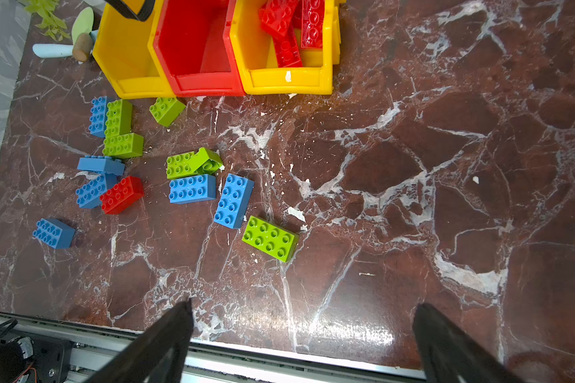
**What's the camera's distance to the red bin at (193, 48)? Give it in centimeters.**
35.9 cm

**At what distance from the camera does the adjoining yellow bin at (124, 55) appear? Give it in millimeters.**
378 mm

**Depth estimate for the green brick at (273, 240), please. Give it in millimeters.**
272 mm

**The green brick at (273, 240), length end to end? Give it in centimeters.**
6.7 cm

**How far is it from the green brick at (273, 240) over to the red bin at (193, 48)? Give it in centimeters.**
31.2 cm

